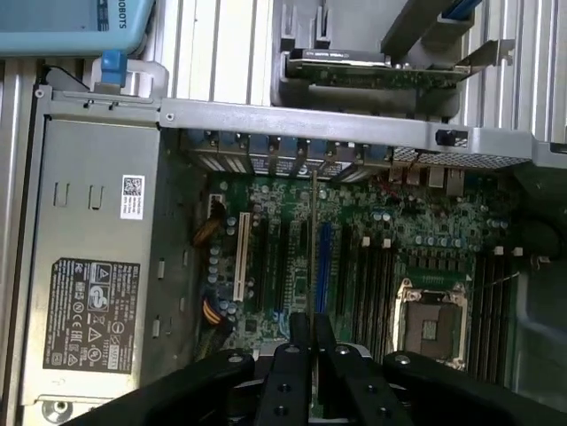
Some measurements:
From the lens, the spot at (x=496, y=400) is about 8.0 centimetres away.
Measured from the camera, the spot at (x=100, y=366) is 19.9 centimetres away.
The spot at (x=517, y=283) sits 36.1 centimetres from the camera.
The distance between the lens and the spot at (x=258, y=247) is 34.9 centimetres.
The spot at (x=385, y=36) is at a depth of 35.6 centimetres.
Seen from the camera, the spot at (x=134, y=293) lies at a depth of 20.2 centimetres.
